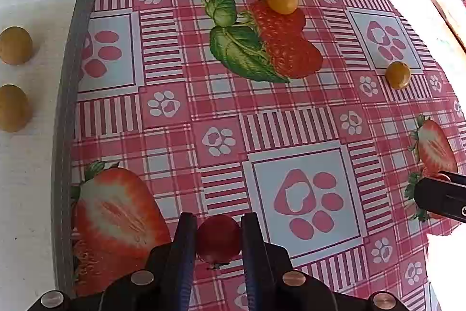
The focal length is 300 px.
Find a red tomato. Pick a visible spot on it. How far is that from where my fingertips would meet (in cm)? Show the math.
Where the fingertips would meet: at (218, 222), depth ≈ 13.1 cm
Red tomato: at (217, 236), depth ≈ 11.3 cm
Ahead = object depth - fingertip depth = 11.3 - 13.1 = -1.8 cm
Right of the fingertips ≈ 0.0 cm
Down from the fingertips ≈ 0.1 cm
Total distance = √(ahead² + right² + down²) = √((-1.8)² + 0.0² + 0.1²) = 1.8 cm
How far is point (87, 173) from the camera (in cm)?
15.7
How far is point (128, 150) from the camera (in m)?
0.165
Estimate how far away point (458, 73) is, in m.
0.242
